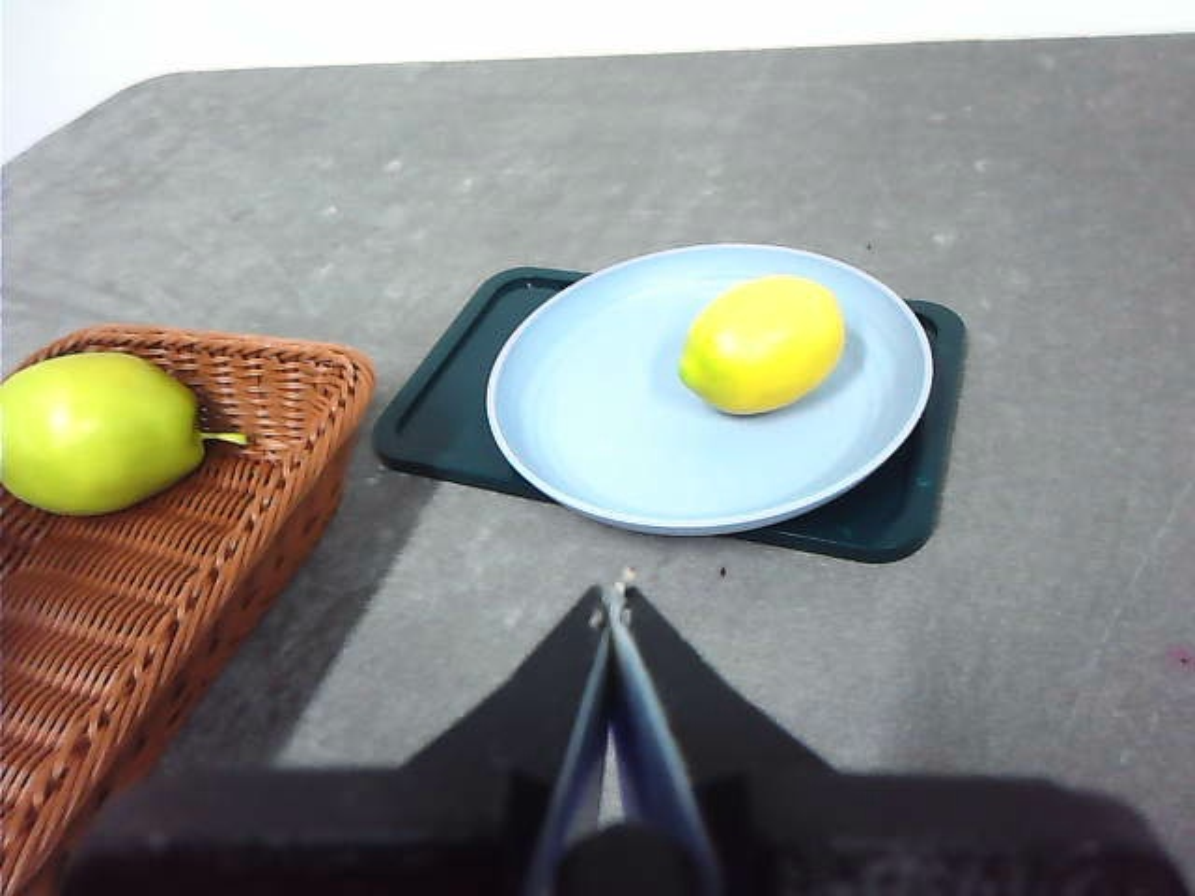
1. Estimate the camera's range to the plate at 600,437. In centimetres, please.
Approximately 39.1 cm.
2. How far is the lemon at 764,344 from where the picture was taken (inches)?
Approximately 13.7 in.
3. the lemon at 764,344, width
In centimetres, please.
Approximately 6.9 cm.
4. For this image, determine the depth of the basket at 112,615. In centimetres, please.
Approximately 35.9 cm.
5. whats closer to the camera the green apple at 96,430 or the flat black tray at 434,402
The green apple.
